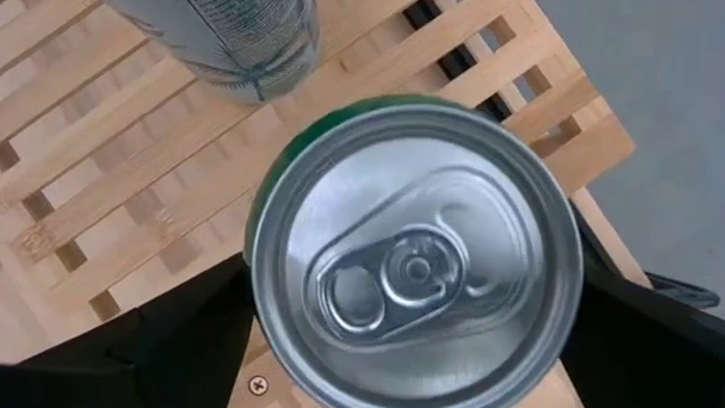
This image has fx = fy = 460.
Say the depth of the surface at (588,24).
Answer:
About 114.2 cm
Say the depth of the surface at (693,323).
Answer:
About 6.9 cm
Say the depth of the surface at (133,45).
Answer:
About 19.8 cm
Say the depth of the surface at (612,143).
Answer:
About 19.7 cm
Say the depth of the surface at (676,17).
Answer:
About 114.3 cm
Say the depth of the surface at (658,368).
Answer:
About 7.0 cm
